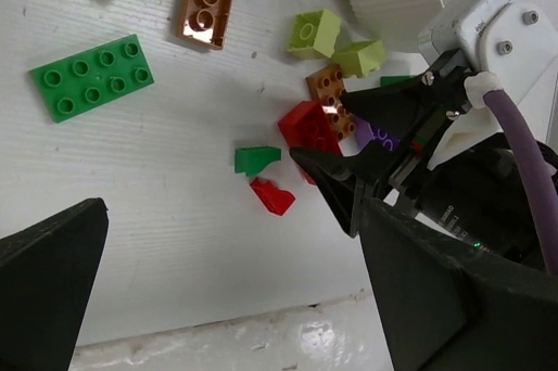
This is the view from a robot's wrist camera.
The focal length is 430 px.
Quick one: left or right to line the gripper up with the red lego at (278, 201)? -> right
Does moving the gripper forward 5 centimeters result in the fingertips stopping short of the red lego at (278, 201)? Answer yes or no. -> yes
